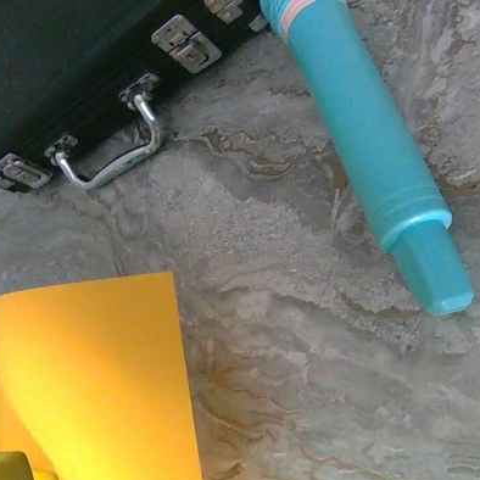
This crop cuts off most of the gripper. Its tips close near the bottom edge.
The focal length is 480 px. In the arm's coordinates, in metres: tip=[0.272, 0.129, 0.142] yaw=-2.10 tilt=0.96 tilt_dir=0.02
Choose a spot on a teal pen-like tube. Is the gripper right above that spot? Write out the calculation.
Teal pen-like tube: pixel (407, 212)
Spot straight below the gripper: (454, 458)
Error right in the image: about 0.005 m (as if seen from straight overhead; perspective puts the point's pixel left of the landing spot)
Error up in the image: about 0.094 m
Image right, in the arm's axes = (cos(yaw), sin(yaw)) = (cos(-2.10), sin(-2.10)) = (-0.505, -0.863)
Image up, in the arm's axes = (-sin(yaw), cos(yaw)) = (0.863, -0.505)
Move = error right * image right + error up * image up = 0.005 * (-0.505, -0.863) + 0.094 * (0.863, -0.505) = (0.079, -0.052) m
Target = tip + move = (0.272, 0.129) + (0.079, -0.052) = (0.351, 0.077) m
Distance to move = sqrt(0.079^2 + (-0.052)^2) = 0.095 m
Lined up (within 0.02 m)? 0.095 >= 0.02, so no
